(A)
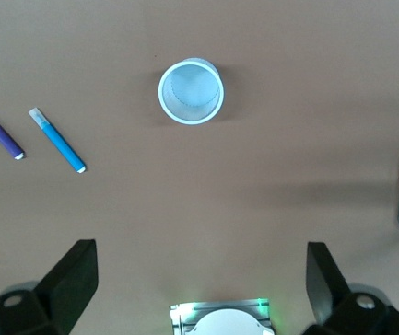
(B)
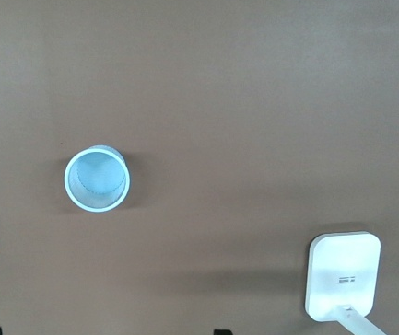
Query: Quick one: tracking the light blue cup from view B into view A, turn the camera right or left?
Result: right
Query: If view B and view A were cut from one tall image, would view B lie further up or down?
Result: up
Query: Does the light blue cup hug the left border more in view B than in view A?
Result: yes
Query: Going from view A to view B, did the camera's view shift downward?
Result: no
